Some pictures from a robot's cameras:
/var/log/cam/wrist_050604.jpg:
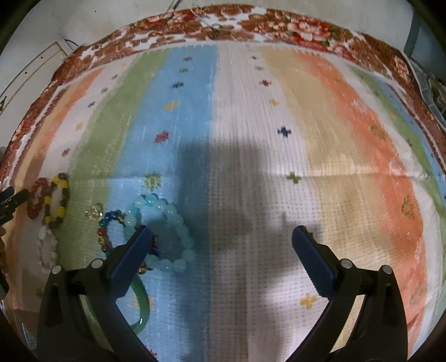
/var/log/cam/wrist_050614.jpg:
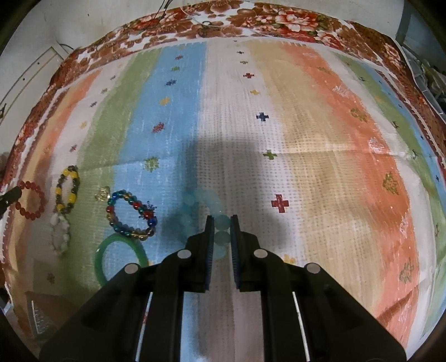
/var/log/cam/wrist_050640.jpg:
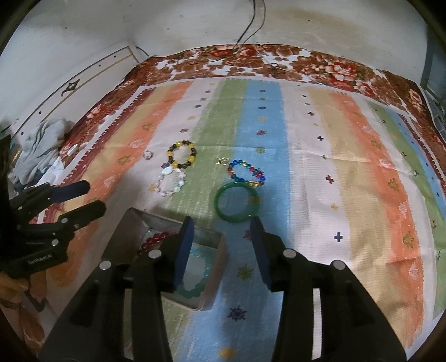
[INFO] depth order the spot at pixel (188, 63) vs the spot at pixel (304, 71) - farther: spot at pixel (188, 63)
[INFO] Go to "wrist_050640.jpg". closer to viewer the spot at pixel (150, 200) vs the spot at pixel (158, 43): spot at pixel (150, 200)
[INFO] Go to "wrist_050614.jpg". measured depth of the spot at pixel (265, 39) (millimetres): 364
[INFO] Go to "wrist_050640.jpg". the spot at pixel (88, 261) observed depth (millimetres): 215
